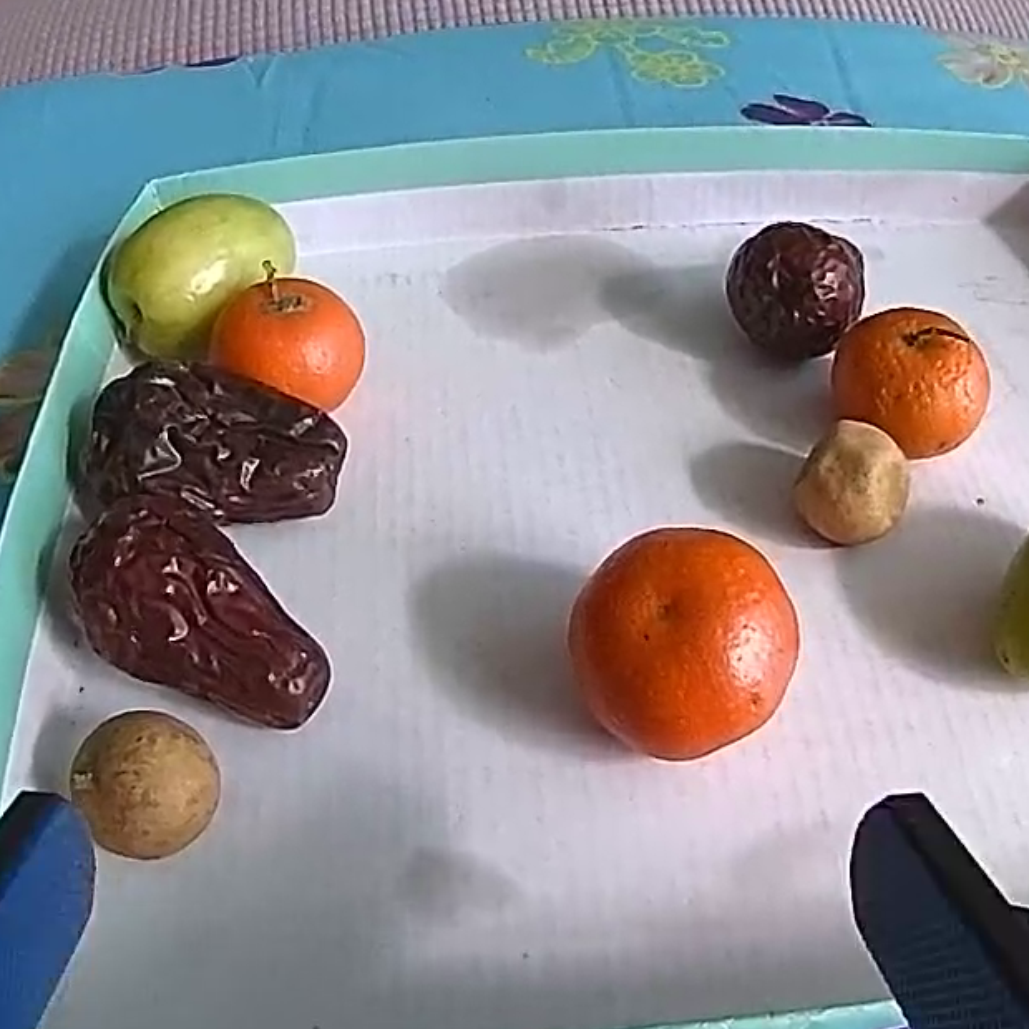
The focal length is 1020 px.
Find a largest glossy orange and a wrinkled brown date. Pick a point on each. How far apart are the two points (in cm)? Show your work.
Largest glossy orange: pixel (686, 631), depth ≈ 15.8 cm
Wrinkled brown date: pixel (170, 601), depth ≈ 17.6 cm
Gap in the image plane ≈ 8.7 cm
Depth gap = 17.6 − 15.8 = 1.8 cm
Total distance = √(gap in the image plane² + depth gap²) = √(8.7² + 1.8²) = 8.9 cm
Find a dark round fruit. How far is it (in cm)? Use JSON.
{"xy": [797, 279], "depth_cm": 22.4}
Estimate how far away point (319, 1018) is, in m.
0.15
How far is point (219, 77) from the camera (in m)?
0.38
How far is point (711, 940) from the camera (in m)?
0.15
